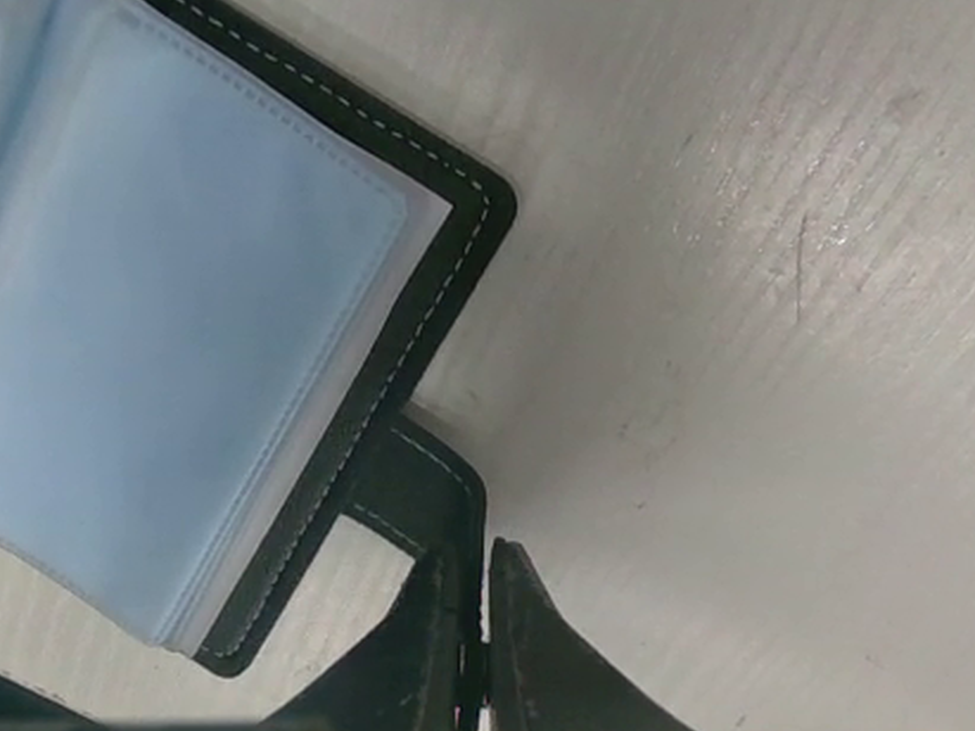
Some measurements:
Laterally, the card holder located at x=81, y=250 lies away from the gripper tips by 6.1 centimeters left.
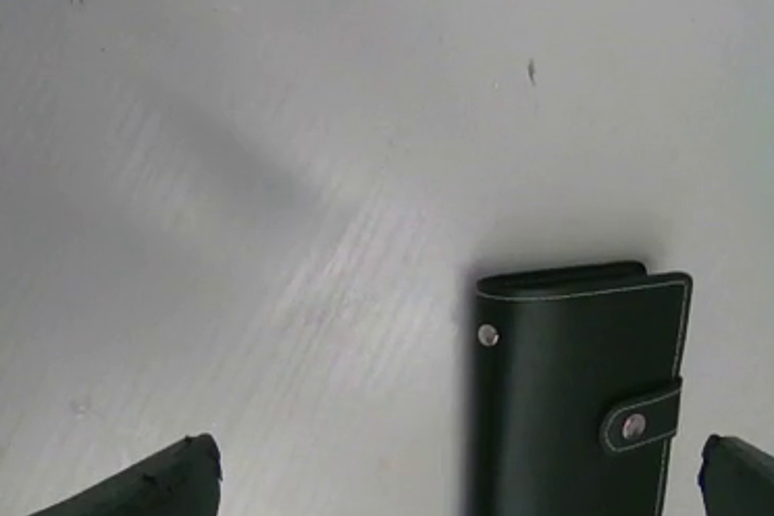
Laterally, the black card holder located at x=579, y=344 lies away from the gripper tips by 3.8 centimeters right.
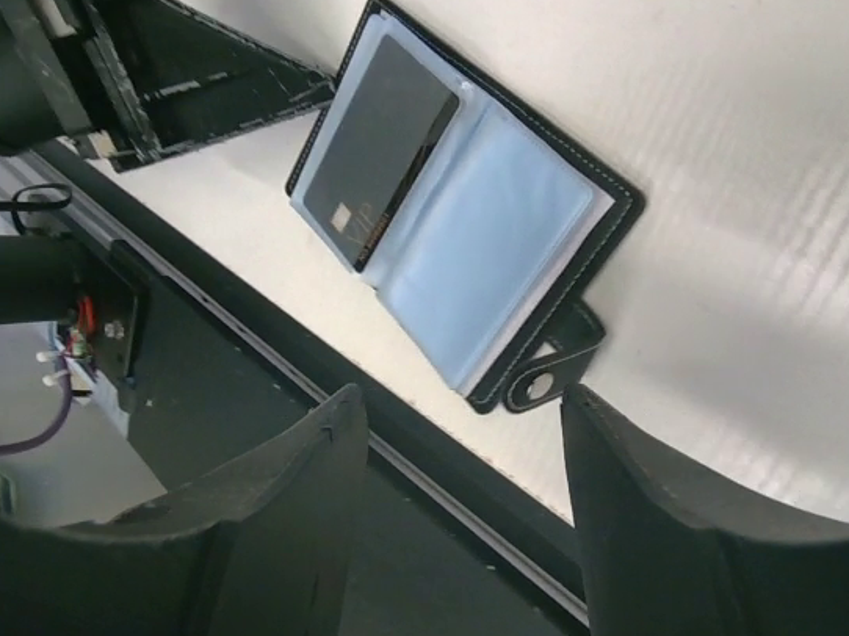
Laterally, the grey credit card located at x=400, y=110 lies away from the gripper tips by 2.7 centimeters left.
